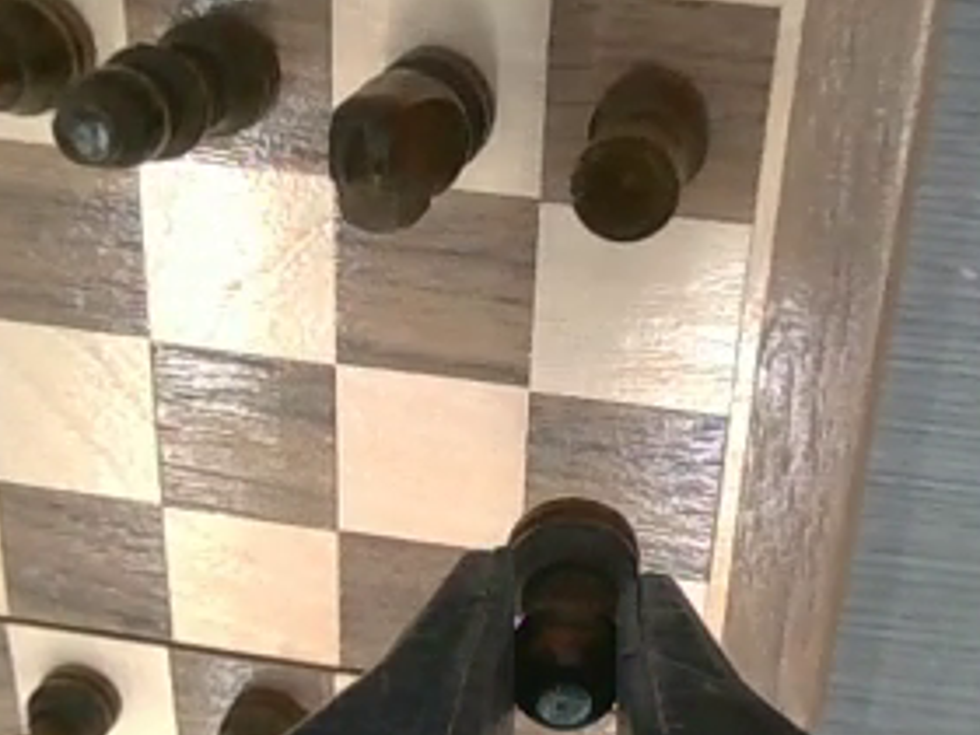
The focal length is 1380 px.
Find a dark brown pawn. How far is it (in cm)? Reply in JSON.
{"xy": [75, 708], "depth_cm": 24.2}
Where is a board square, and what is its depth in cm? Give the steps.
Position in the image: (246, 428)
Opposite edges: (159, 425), (333, 448)
Size in the image = sqrt((333 - 159)^2 + (448 - 425)^2) = 176 px
Actual size ≈ 2.9 cm
Depth = focal length * actual size / size in the image = 1380 * 2.9 / 176 = 22.7 cm
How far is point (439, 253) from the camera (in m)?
0.202
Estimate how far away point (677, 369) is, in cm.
20.4
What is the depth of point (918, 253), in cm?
21.7
